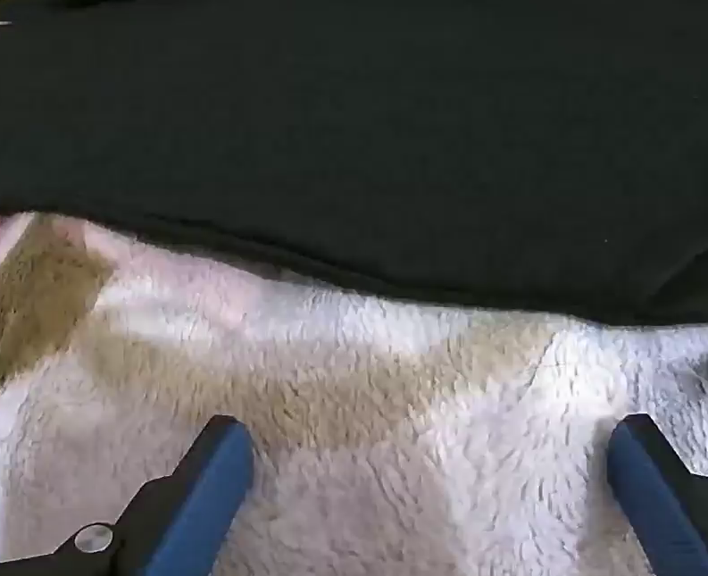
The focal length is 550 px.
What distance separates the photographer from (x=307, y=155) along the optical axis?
0.138 m

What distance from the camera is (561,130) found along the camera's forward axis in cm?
13.2

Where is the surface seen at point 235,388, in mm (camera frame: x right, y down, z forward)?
(-25, 21, 112)

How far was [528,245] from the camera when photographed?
113mm

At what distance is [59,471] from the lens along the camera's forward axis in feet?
0.334

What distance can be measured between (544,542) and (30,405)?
113 mm

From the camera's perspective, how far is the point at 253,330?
0.394ft

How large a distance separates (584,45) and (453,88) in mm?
51

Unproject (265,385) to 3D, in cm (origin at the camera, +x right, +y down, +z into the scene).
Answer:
(-1.8, 2.0, 11.1)

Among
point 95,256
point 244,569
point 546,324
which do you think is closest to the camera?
point 244,569

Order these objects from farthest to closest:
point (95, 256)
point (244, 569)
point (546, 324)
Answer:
point (95, 256)
point (546, 324)
point (244, 569)

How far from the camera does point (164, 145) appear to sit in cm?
15.1

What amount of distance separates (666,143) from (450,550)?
11.3cm

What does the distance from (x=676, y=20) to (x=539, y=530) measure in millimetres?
183

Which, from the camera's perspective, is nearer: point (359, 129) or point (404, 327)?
point (404, 327)

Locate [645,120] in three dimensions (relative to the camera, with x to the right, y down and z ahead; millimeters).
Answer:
(79, -46, 130)

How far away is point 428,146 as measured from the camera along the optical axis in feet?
0.441

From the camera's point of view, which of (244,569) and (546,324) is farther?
(546,324)

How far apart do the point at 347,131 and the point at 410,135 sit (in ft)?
0.055

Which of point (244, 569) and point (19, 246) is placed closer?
point (244, 569)

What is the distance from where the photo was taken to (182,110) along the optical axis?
16.0 cm

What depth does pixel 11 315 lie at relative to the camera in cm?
12.8

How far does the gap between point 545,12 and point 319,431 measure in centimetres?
16.1
